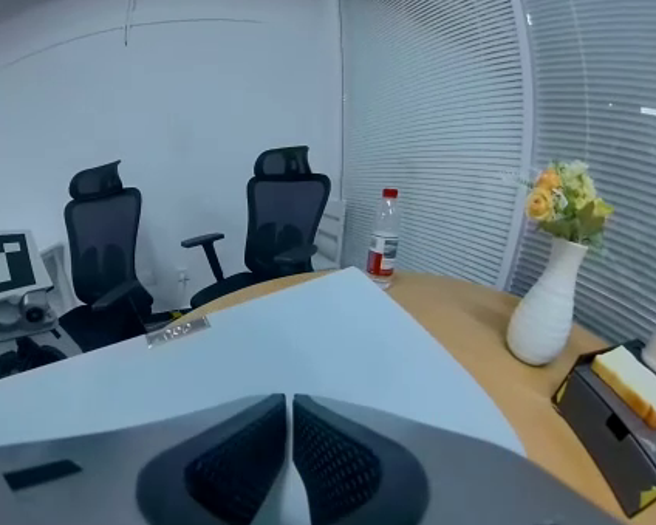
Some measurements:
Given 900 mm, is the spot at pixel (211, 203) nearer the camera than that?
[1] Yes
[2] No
2
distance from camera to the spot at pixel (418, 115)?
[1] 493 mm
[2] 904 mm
2
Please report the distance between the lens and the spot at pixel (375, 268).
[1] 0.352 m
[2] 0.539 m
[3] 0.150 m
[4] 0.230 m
2
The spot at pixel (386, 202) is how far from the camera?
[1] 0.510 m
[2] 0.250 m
1
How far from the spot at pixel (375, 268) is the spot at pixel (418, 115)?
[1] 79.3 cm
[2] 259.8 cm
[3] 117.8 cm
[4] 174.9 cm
1
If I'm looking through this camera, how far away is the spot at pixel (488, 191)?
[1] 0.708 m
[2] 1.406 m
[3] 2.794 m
1
